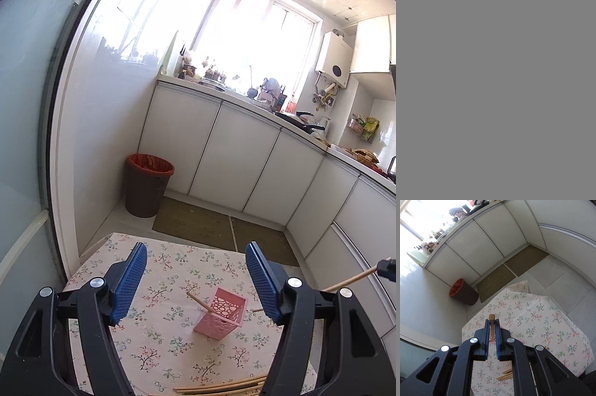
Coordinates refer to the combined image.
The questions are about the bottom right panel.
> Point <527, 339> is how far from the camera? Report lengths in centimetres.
Roughly 38 cm.
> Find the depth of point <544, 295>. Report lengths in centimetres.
About 71 cm from the camera.
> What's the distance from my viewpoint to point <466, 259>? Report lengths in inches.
Estimated at 39 in.
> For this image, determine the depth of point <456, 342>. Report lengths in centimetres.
71 cm, roughly.
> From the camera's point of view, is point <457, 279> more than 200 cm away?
No.
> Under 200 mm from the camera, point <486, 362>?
No.
